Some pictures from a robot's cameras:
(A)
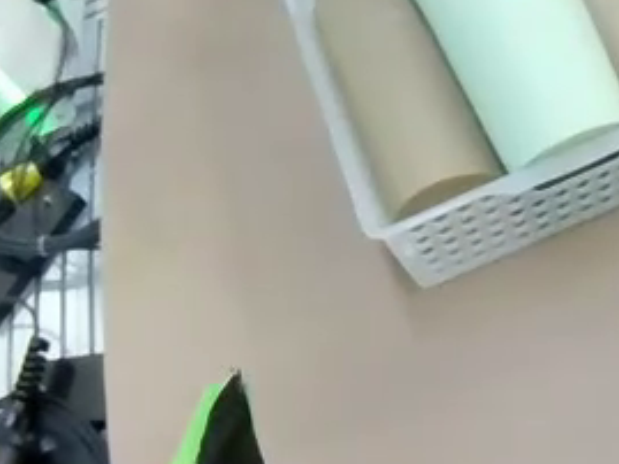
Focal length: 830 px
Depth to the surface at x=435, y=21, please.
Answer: Roughly 0.398 m.
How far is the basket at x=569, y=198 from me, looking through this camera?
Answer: The camera is 0.397 m from the basket at x=569, y=198.
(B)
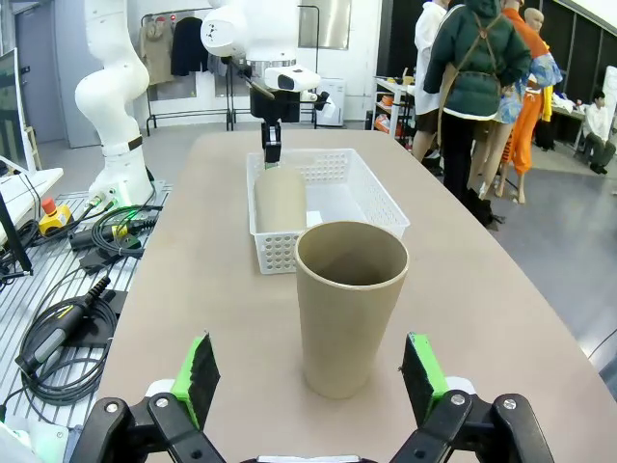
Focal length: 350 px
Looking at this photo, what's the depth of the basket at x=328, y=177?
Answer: Somewhere near 0.698 m.
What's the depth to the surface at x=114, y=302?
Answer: 0.585 m or so.
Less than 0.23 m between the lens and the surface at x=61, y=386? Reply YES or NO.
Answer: NO.
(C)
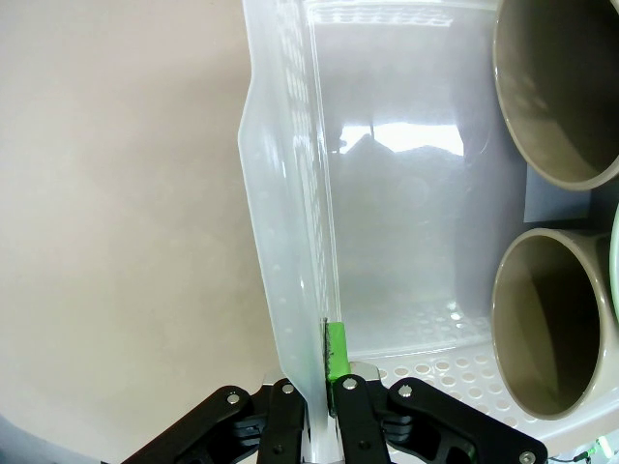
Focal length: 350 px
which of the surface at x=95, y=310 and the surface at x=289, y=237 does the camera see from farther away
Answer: The farther one is the surface at x=95, y=310.
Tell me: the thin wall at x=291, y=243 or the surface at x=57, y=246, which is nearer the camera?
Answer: That's the thin wall at x=291, y=243.
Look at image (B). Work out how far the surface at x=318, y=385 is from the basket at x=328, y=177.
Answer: Best guess: 0.467 m.
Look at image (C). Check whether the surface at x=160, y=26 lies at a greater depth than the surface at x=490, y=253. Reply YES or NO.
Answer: NO.
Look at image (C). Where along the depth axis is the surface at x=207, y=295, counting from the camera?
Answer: That's 0.184 m.
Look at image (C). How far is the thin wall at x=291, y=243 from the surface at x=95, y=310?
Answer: I'd say 0.178 m.
